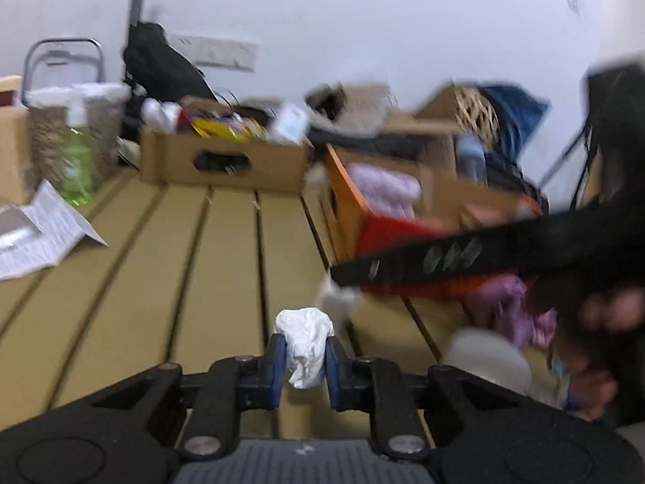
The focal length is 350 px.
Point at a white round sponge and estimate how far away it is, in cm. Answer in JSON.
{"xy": [488, 357], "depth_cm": 18.0}
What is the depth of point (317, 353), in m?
0.143
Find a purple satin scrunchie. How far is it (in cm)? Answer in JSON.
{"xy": [518, 315], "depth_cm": 22.4}
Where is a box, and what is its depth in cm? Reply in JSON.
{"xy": [377, 226], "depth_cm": 24.0}
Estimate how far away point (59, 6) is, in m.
0.631
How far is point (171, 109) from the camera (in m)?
0.410
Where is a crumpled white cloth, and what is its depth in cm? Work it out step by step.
Position in the image: (305, 338)
Opposite edges: (298, 309), (319, 384)
Apparent span = √((319 − 298)² + (384 − 309)²) = 78 px
True span ≈ 3.5 cm
Distance = focal length × true span / apparent span = 350 × 3.5 / 78 = 15.7 cm
